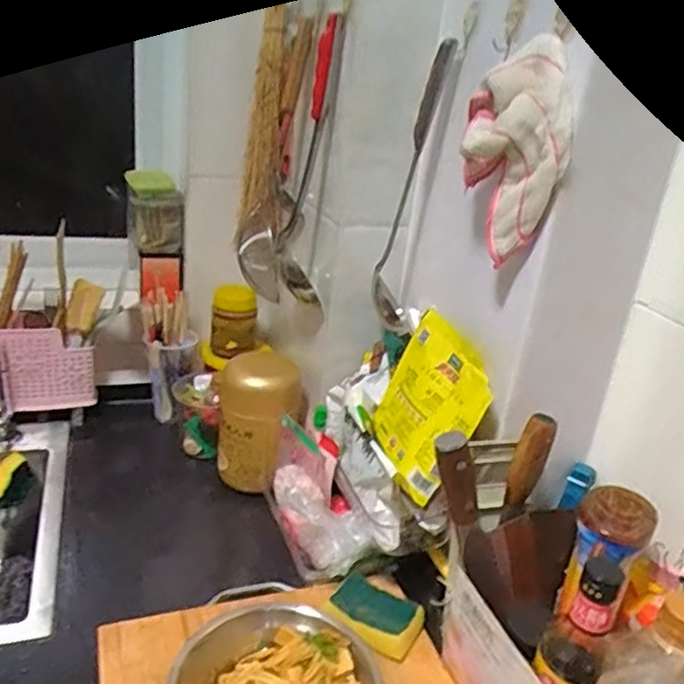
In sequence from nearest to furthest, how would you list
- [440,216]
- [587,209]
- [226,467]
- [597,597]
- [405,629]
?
[597,597]
[587,209]
[405,629]
[440,216]
[226,467]

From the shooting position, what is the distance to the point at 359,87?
820 millimetres

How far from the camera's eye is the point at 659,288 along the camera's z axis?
658mm

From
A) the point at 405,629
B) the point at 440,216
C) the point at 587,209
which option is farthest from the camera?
the point at 440,216

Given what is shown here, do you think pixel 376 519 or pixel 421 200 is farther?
pixel 421 200

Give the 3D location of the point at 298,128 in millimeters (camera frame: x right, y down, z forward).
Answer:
(-63, -311, 954)

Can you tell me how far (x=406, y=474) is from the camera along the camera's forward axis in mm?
719

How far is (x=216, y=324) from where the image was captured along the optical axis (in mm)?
1006

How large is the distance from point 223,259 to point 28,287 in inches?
12.31

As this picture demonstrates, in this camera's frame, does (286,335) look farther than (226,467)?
Yes

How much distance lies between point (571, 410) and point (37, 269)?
793mm

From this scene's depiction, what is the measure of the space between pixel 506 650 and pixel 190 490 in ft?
1.713

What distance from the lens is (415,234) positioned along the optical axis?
86.2 cm

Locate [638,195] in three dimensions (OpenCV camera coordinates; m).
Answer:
(0.289, -0.143, 0.640)

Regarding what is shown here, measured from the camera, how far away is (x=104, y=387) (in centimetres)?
104.2

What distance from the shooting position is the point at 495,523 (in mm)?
647

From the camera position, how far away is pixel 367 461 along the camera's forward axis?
71.9 centimetres

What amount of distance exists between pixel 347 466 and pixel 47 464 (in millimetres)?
457

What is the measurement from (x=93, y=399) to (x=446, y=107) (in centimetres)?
67.2

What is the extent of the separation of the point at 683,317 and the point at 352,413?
35.5cm

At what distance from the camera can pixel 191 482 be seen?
965 millimetres

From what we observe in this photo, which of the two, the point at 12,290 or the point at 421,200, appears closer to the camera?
the point at 421,200

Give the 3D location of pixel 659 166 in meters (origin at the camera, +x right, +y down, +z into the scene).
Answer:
(0.309, -0.171, 0.640)
